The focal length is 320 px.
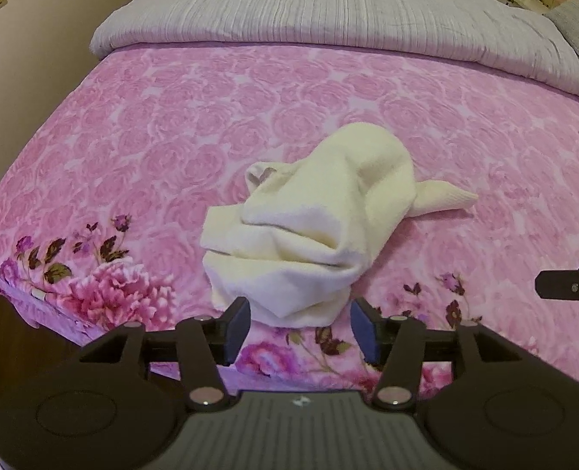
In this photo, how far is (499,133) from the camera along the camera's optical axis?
664mm

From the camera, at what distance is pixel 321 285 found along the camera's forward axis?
40.2cm

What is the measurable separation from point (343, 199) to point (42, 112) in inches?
76.97

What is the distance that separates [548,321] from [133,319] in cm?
71.1

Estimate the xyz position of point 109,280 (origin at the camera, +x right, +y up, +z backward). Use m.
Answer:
(-0.322, -0.083, -0.504)

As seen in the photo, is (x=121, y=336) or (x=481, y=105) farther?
(x=481, y=105)

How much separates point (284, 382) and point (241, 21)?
1021mm

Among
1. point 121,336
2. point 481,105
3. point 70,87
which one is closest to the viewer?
point 121,336

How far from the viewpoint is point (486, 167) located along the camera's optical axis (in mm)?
608

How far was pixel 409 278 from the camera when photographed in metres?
0.486

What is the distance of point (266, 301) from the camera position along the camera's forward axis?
0.421 meters

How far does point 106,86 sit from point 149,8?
0.388m

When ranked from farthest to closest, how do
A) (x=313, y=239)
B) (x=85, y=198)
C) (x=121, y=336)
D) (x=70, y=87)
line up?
(x=70, y=87) → (x=85, y=198) → (x=313, y=239) → (x=121, y=336)

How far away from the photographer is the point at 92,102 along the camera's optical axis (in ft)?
2.687

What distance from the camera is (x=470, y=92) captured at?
2.454 ft

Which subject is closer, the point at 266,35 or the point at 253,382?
the point at 253,382

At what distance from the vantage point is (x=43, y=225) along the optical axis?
573mm

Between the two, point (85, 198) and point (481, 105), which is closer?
point (85, 198)

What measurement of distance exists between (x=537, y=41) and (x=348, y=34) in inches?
27.58

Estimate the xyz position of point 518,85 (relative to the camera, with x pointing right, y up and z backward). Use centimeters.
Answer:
(75.6, 49.3, -77.1)

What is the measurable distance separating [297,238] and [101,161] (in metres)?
0.575

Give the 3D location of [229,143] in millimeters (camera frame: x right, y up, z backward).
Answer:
(-134, 200, -679)

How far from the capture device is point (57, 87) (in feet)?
4.709
